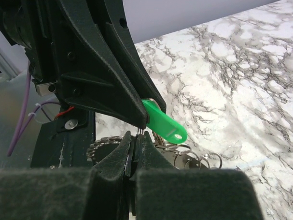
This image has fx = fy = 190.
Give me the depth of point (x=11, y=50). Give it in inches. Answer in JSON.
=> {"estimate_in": 24.6}
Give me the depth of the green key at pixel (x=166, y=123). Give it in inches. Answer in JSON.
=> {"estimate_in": 5.3}
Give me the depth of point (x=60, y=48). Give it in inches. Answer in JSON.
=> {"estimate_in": 5.5}
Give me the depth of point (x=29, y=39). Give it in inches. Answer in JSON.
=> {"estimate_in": 5.8}
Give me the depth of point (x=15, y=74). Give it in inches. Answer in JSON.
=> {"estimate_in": 25.9}
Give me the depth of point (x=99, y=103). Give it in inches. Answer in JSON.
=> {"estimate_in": 6.0}
